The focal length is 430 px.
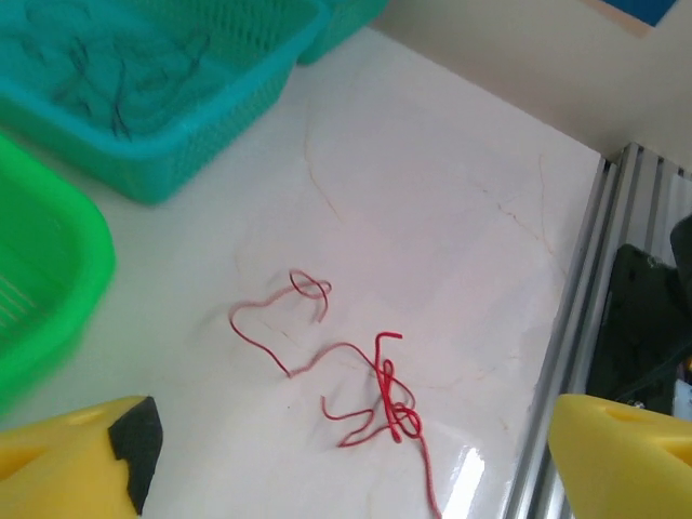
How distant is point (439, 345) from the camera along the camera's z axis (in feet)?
1.14

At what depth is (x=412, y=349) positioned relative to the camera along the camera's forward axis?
0.34 meters

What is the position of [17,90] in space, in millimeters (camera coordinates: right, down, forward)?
(-199, -102, 255)

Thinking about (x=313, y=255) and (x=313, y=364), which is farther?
(x=313, y=255)

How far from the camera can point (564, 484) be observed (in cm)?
9.0

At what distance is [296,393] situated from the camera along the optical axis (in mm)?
301

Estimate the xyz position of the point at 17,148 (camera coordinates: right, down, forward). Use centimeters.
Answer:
(-19.0, -6.4, 24.4)

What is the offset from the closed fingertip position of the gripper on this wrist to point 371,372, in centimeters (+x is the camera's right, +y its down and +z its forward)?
(1.7, 5.1, 22.8)

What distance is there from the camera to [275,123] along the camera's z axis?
1.443 ft

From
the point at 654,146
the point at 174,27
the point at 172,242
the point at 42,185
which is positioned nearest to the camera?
the point at 42,185

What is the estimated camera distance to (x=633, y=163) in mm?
556

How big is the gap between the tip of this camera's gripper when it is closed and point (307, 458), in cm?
21.2

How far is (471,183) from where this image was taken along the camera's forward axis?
0.46m

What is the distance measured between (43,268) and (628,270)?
1.703ft

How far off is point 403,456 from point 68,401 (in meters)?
0.22

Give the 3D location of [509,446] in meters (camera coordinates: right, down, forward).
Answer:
(0.122, 0.140, 0.315)

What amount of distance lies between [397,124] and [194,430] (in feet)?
1.22

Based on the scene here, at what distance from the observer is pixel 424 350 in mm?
341

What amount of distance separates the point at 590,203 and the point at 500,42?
26.1 cm

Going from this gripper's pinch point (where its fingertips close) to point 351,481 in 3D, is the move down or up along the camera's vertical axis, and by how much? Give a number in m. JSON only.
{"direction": "down", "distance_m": 0.112}

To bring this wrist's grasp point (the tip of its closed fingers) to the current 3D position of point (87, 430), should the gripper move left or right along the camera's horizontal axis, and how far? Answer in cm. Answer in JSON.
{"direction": "left", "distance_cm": 4.8}

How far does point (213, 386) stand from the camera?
290mm

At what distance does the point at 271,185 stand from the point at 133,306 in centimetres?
16.0

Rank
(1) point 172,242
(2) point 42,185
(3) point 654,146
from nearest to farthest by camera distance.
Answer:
(2) point 42,185
(1) point 172,242
(3) point 654,146

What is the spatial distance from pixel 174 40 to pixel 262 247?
279mm

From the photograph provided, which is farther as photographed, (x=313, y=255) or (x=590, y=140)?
(x=590, y=140)
